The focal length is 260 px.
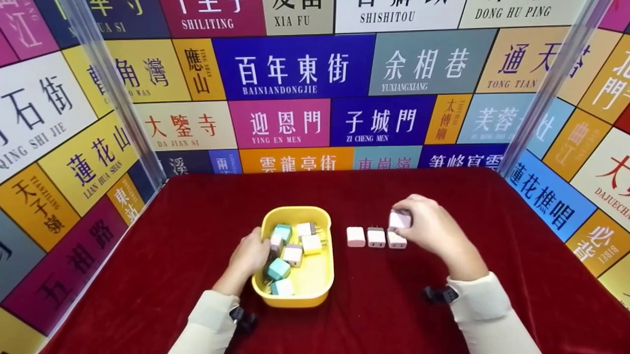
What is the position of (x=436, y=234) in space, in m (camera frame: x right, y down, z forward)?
(0.209, 0.087, 0.424)

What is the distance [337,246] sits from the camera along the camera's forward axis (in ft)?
2.069

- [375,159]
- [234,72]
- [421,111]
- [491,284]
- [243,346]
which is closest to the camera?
[491,284]

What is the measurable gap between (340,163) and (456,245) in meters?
0.520

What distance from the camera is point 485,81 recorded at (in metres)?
0.720

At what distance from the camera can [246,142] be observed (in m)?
0.841

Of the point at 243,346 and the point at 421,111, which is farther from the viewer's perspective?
the point at 421,111

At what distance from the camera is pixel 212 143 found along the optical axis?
842 mm

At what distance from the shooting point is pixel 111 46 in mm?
657

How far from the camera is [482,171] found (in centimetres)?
84.2

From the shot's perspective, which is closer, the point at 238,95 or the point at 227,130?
the point at 238,95

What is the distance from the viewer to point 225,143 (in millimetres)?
843

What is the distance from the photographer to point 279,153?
2.842 ft

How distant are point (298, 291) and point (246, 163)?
49.5cm

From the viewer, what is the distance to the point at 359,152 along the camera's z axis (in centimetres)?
86.7

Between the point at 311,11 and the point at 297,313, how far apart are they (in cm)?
66.4

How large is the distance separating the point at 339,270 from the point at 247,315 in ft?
0.703

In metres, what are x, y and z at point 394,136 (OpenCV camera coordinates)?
(0.274, -0.143, 0.829)

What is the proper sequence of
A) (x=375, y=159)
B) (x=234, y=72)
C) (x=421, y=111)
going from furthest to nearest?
(x=375, y=159) → (x=421, y=111) → (x=234, y=72)

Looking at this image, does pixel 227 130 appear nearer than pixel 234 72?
No

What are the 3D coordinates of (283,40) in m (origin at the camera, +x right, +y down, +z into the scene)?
(-0.063, -0.352, 0.647)

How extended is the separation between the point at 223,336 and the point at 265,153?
0.562 m

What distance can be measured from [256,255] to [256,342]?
5.98 inches
